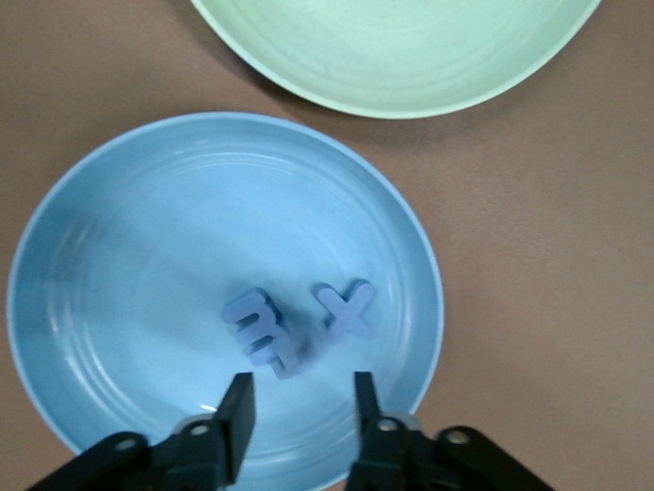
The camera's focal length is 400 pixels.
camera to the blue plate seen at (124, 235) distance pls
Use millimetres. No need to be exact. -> 197 mm
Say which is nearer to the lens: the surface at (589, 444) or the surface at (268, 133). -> the surface at (268, 133)
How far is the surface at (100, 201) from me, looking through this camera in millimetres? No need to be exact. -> 185 mm
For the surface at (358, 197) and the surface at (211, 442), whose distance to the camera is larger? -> the surface at (358, 197)
